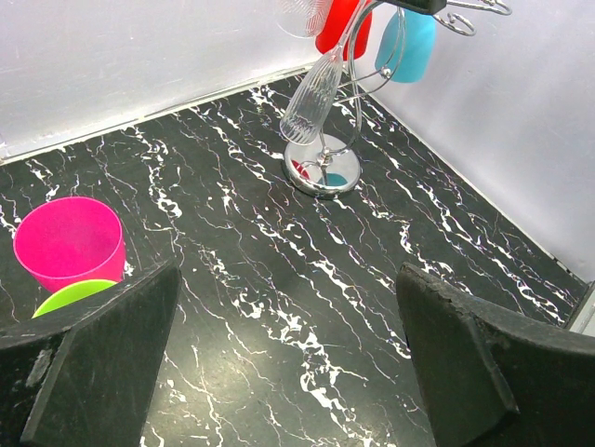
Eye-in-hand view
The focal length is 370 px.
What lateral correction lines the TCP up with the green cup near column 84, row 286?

left: 16.8 cm

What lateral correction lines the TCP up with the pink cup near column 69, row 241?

left: 22.2 cm

